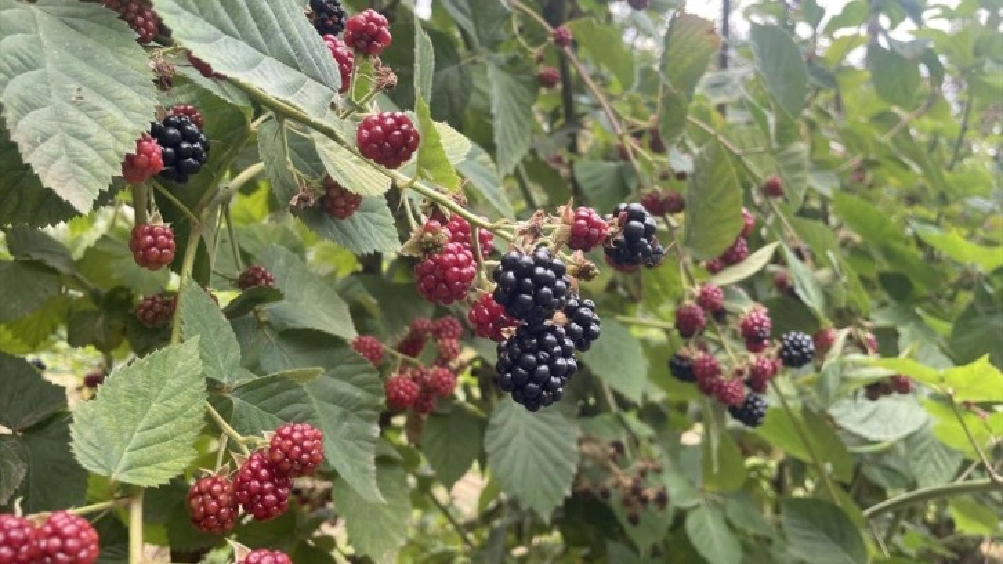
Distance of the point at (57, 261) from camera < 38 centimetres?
no
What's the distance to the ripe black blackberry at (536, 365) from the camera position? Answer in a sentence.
The distance between the lens and the ripe black blackberry at (536, 365) is 35.7 centimetres.
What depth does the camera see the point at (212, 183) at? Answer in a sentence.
The camera is separated from the point at (212, 183) by 42.7 centimetres.
